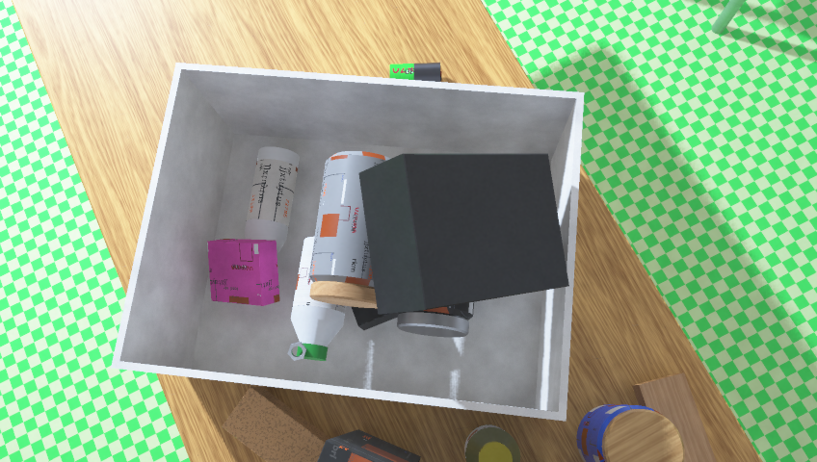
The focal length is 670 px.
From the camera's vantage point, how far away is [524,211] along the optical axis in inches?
22.37

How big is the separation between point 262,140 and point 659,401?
0.54m

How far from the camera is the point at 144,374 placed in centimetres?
146.1

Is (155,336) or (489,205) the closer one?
(489,205)

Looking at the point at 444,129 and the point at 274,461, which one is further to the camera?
the point at 444,129

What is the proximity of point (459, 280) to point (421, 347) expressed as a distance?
24.8cm

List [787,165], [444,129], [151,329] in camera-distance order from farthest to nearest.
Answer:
[787,165] > [444,129] > [151,329]

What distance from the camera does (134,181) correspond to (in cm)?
82.1

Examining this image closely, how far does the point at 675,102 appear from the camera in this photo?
5.031ft

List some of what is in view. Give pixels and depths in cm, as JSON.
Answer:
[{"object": "bottle", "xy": [272, 195], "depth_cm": 75.2}]

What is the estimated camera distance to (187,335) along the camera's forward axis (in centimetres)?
73.9

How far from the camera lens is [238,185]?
80.8cm

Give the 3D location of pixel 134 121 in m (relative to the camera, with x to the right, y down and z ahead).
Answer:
(-0.345, -0.138, 0.841)

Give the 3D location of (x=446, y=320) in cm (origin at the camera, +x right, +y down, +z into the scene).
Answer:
(3.6, 8.5, 64.1)

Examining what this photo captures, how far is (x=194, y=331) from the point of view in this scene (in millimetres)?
757

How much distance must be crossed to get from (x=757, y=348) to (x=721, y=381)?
10.5cm

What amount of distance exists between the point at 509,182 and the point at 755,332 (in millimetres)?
1084

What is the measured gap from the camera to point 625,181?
1496 mm
